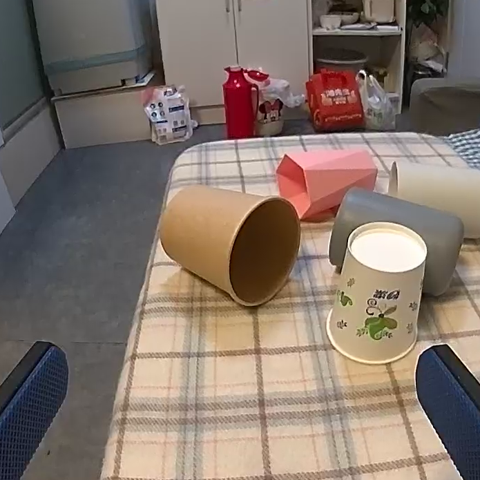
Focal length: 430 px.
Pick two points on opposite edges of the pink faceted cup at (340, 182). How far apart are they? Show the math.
Physical size ≈ 10.7 cm
Edges: (278, 189), (375, 179)
Size in pixels = √((375 - 278)² + (189 - 179)²) = 98 px
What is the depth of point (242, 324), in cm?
32.9
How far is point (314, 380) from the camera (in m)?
0.281
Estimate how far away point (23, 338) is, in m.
1.005
